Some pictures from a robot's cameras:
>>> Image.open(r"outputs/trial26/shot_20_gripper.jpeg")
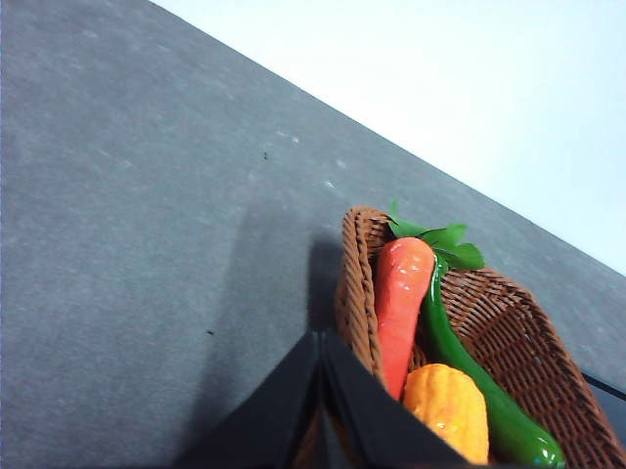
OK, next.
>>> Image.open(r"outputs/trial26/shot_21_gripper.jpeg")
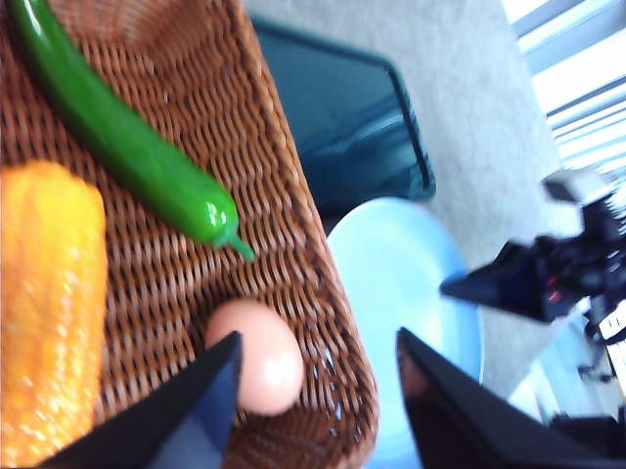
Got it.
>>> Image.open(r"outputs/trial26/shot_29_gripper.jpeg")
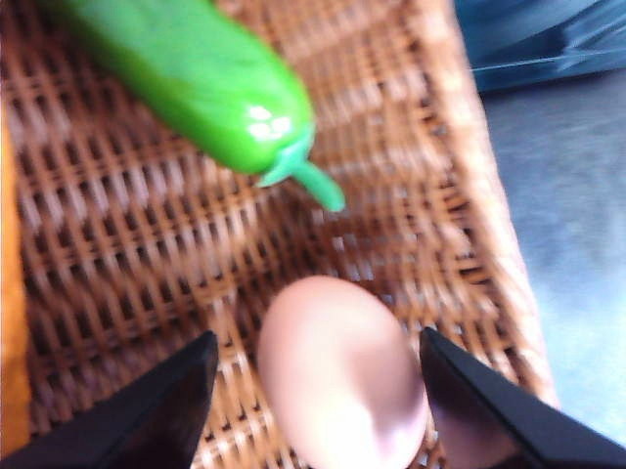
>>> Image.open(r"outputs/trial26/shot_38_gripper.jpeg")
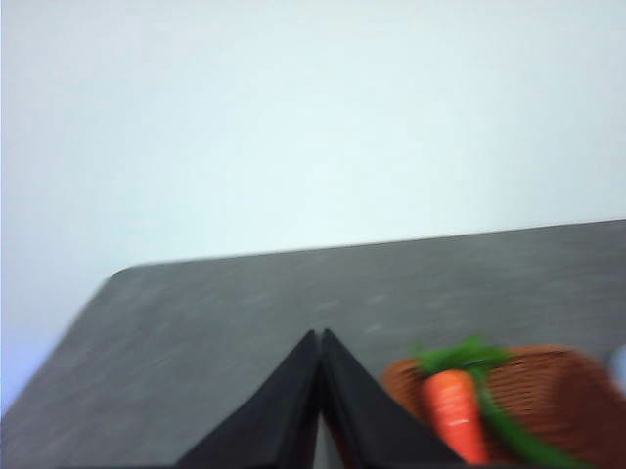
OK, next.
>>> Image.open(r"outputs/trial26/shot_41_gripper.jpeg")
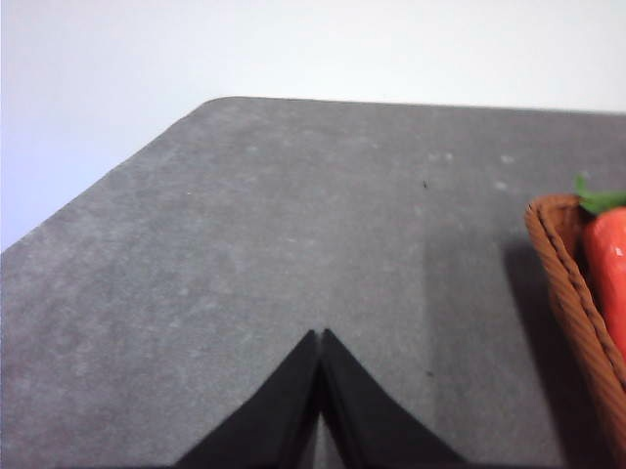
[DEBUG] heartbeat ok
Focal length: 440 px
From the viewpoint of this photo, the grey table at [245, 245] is 0.380 meters away.
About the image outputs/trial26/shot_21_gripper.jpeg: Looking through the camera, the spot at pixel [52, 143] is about 0.212 meters away.
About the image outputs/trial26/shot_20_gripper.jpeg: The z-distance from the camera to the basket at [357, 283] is 0.259 meters.
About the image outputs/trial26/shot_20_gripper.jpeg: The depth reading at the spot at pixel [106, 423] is 0.193 meters.
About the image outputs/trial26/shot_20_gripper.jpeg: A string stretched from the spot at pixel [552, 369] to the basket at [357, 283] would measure 0.181 meters.
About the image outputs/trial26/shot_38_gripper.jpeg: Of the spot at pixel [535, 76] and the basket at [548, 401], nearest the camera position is the basket at [548, 401].
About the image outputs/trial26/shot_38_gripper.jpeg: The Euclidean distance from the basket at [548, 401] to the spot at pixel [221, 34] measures 0.642 meters.
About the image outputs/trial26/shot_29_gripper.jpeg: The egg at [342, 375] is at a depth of 0.113 meters.
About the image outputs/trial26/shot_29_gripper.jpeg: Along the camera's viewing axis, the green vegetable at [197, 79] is 0.102 meters out.
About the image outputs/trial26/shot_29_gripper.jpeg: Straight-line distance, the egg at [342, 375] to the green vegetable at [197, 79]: 0.080 meters.
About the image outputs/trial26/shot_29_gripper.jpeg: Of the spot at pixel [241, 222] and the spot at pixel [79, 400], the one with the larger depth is the spot at pixel [241, 222].
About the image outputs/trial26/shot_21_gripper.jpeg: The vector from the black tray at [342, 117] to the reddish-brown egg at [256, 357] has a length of 0.252 meters.
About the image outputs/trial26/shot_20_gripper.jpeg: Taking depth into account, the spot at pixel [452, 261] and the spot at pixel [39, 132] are 0.315 meters apart.
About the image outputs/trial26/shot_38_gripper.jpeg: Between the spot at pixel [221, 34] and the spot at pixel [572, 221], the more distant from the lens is the spot at pixel [572, 221].
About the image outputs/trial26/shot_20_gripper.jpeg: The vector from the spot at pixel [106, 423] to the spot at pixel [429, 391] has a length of 0.157 meters.
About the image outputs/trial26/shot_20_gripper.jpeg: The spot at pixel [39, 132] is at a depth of 0.310 meters.
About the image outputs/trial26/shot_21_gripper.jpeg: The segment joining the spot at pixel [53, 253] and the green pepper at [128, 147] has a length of 0.075 meters.
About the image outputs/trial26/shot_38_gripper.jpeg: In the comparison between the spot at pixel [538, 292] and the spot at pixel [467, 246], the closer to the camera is the spot at pixel [538, 292].
